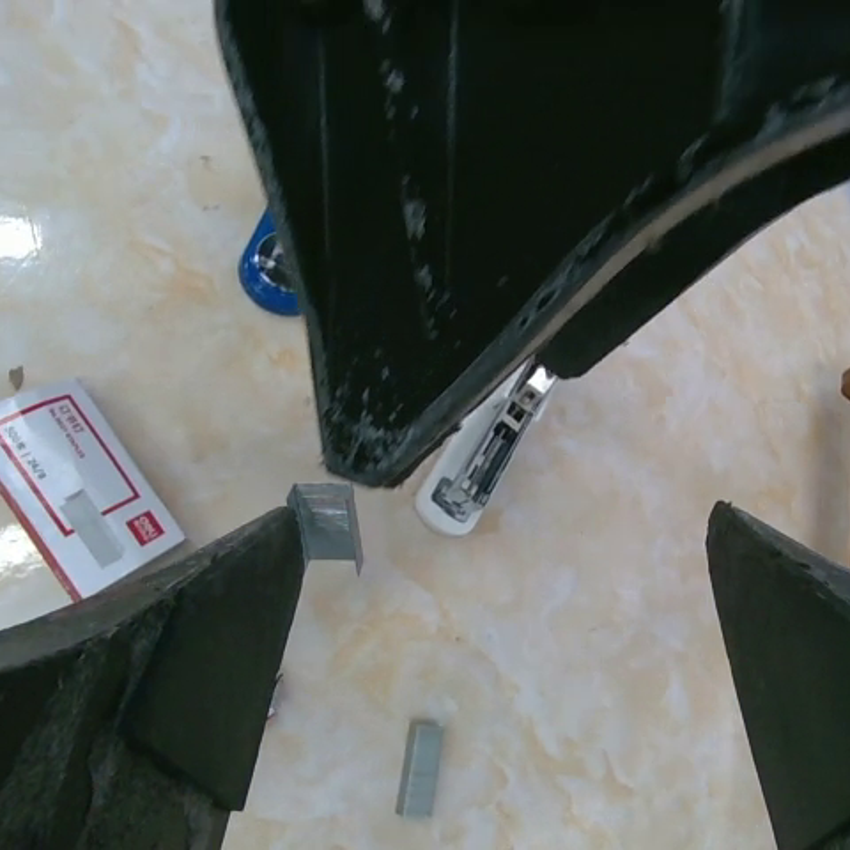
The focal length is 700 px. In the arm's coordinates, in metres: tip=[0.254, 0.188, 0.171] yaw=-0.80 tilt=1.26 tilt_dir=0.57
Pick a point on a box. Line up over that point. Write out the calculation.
Box: pixel (46, 443)
Where the gripper would land: (298, 590)
Gap right in the picture ≈ -0.093 m
Gap up in the picture ≈ 0.040 m
Picture right, in the arm's axes = (cos(yaw), sin(yaw)) = (cos(-0.80), sin(-0.80)) = (0.697, -0.717)
Picture up, in the arm's axes = (-sin(yaw), cos(yaw)) = (0.717, 0.697)
Move = gap right * picture right + gap up * picture up = -0.093 * (0.697, -0.717) + 0.040 * (0.717, 0.697) = (-0.036, 0.095) m
Goal = tip + move = (0.254, 0.188) + (-0.036, 0.095) = (0.218, 0.283) m
Length of the move = sqrt((-0.036)^2 + 0.095^2) = 0.102 m
Lined up before the move (within 0.02 m)? 0.102 >= 0.02, so no
